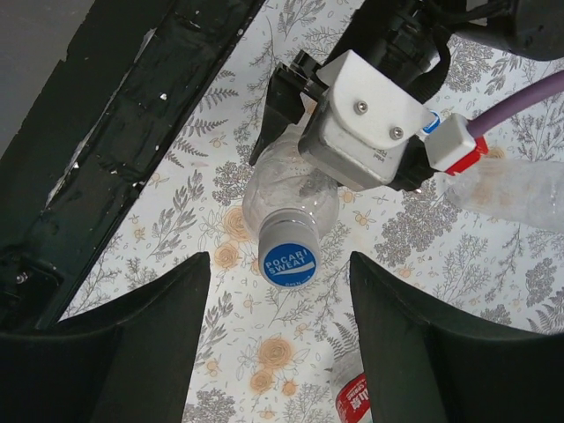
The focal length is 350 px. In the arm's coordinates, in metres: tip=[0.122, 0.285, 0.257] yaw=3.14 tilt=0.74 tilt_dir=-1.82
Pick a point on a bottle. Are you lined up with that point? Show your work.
Bottle: pixel (291, 202)
Going straight down, the gripper lands at: (275, 254)
Offset right in the image ≈ 0.014 m
Offset up in the image ≈ 0.020 m
Image right, in the arm's axes = (cos(yaw), sin(yaw)) = (cos(3.14), sin(3.14)) = (-1.000, 0.002)
Image up, in the arm's axes = (-sin(yaw), cos(yaw)) = (-0.002, -1.000)
Move = offset right × image right + offset up × image up = 0.014 × (-1.000, 0.002) + 0.020 × (-0.002, -1.000) = (-0.014, -0.020) m
Target = tip + move = (0.122, 0.285) + (-0.014, -0.020) = (0.108, 0.265) m
Distance to move = √((-0.014)² + (-0.020)²) = 0.024 m
Lined up (within 0.02 m)? 0.024 ≥ 0.02, so no
